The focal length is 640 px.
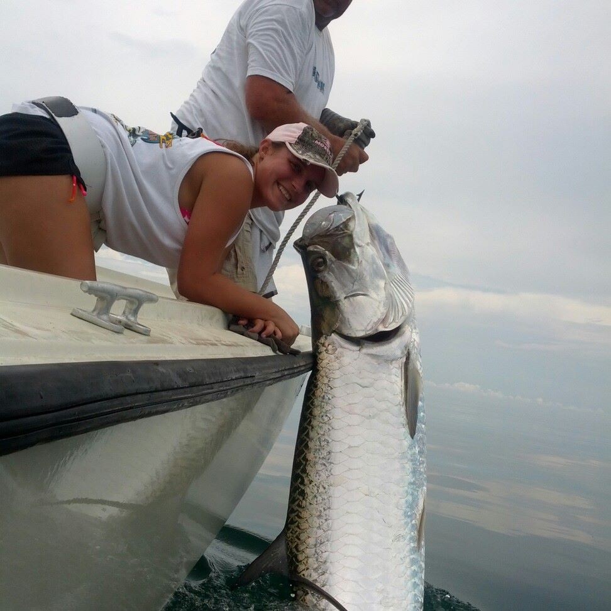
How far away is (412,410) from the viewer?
2.24 m

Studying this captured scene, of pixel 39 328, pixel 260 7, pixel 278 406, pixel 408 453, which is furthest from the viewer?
pixel 260 7

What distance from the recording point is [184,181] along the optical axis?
241 cm

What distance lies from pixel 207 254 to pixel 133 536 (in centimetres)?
120

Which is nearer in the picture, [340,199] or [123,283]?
[340,199]

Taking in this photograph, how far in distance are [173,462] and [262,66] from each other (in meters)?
2.11

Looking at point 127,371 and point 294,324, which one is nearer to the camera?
point 127,371

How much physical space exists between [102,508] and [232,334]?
3.25ft

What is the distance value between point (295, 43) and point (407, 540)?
2.27 m

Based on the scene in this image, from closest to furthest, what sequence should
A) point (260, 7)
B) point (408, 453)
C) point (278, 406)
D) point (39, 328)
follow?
point (39, 328)
point (408, 453)
point (278, 406)
point (260, 7)

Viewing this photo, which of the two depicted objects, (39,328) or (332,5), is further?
(332,5)

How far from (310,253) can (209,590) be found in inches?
48.7

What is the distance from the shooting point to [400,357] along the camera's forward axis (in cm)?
229

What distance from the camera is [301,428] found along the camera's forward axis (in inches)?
88.9

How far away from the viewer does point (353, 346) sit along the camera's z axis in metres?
2.30

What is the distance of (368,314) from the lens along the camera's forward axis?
7.63 ft

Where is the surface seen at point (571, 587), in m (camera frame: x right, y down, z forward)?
(1.49, 1.57, 3.55)

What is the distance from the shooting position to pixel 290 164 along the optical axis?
2703 millimetres

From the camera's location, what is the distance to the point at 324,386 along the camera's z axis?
89.8 inches

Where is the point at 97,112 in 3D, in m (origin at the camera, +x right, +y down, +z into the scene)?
(-0.80, -0.74, 2.43)

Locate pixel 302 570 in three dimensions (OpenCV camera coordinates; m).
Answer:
(-0.01, 0.86, 2.06)

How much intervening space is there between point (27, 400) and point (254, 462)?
1826 millimetres

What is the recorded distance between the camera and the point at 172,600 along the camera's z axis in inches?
75.4
